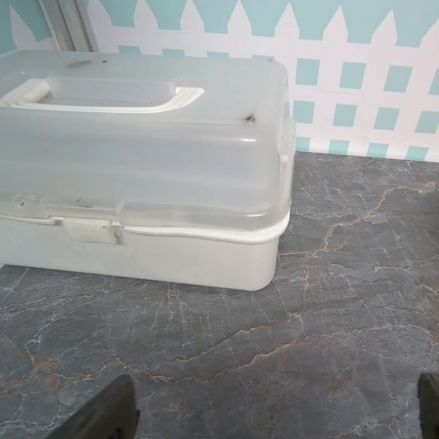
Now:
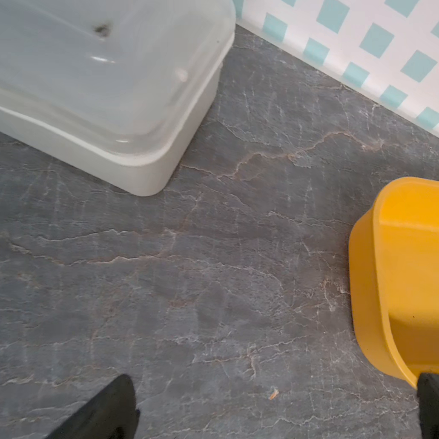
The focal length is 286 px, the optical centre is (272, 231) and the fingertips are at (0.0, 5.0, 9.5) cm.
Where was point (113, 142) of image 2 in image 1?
[250, 220]
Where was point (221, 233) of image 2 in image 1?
[341, 301]
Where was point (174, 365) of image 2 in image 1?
out of view
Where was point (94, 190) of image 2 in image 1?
[213, 300]
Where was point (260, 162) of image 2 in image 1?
[343, 230]
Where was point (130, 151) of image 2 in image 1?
[262, 227]
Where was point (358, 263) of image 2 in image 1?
out of view
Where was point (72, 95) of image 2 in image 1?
[216, 189]
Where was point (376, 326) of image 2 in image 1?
out of view
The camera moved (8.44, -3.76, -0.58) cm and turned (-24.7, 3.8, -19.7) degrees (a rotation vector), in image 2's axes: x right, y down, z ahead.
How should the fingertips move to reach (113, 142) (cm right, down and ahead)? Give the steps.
Match in image 1: (250, 220)
Lens distortion: small
With the camera's turn undone = (250, 220) rotated by (24.7, -3.8, 19.7) degrees = (256, 76)
Parallax in x = 256 - 113 = 143 px
Pixels from centre = 256 - 272 = -16 px
Depth = (focal length · move right - pixels from centre · move ahead) / parallax = (286 · 8.44 - (-16) · (-0.58)) / 143 = (2413.84 - 9.28) / 143 = 2404.56 / 143 = 16.8 cm
Right of the camera ≈ -9.4 cm
Down from the camera ≈ -4.9 cm
From the fingertips = (right, down, depth) - fingertips = (-9.4, -4.9, 16.8) - (0.0, 5.0, 9.5) = (-9.4, -9.9, 7.3) cm
Between the fingers? no
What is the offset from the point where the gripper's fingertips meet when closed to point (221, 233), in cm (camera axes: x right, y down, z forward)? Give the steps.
Match in image 1: (341, 301)
Lens distortion: small
With the camera's turn undone = (341, 301) rotated by (24.7, -3.8, 19.7) degrees = (314, 193)
Parallax in x = 314 - 221 = 93 px
Pixels from centre = 314 - 272 = 42 px
Depth = (focal length · move right - pixels from centre · move ahead) / parallax = (286 · 8.44 - 42 · (-0.58)) / 93 = (2413.84 - (-24.36)) / 93 = 2438.2 / 93 = 26.2 cm
Right of the camera = (x - centre x) · depth / focal length = (221 - 272) · 26.2 / 286 = -4.7 cm
Down from the camera = (y - centre y) · depth / focal length = (233 - 231) · 26.2 / 286 = 0.2 cm
From the fingertips = (right, down, depth) - fingertips = (-4.7, 0.2, 26.2) - (0.0, 5.0, 9.5) = (-4.7, -4.8, 16.7) cm
Between the fingers? no
